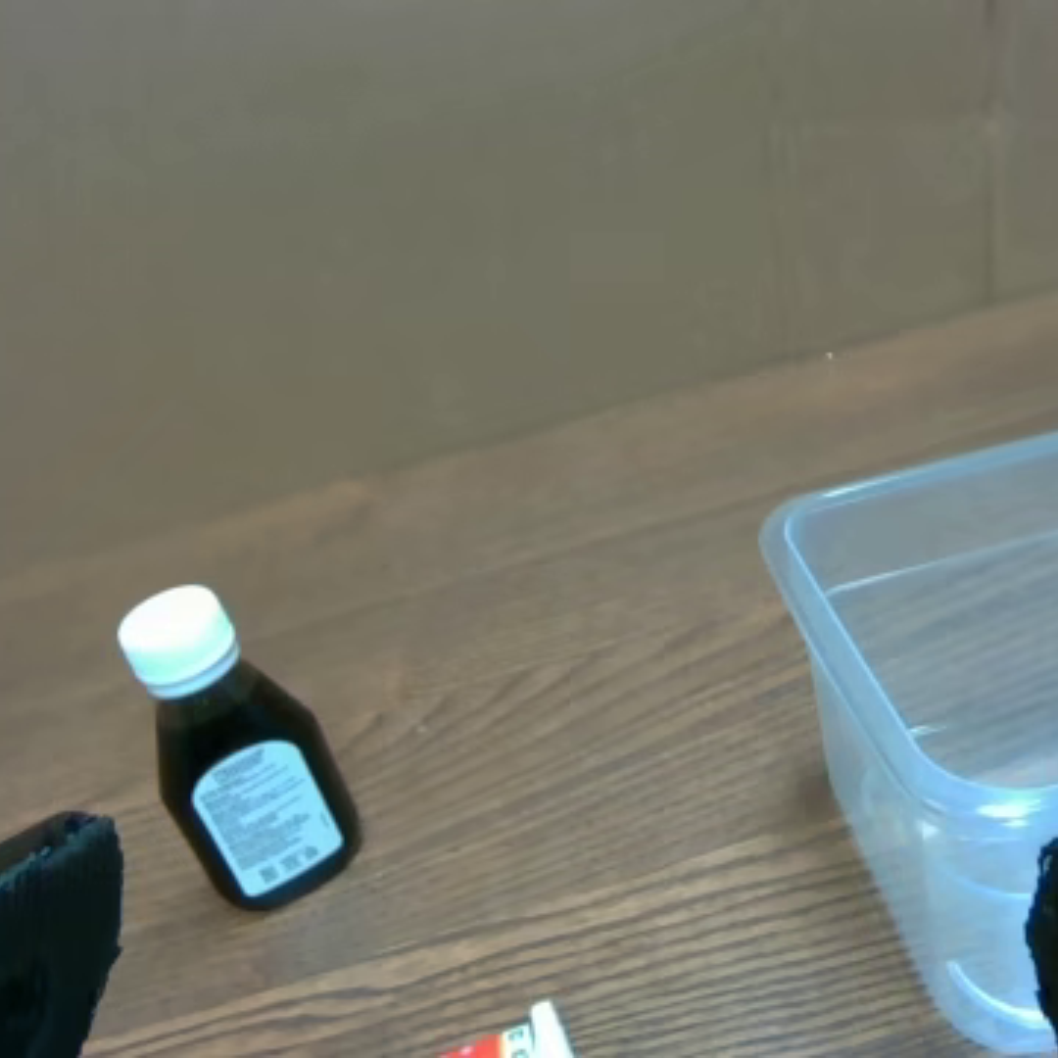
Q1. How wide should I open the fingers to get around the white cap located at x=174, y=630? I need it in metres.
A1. 0.029

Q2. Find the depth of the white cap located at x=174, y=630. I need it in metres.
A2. 0.276

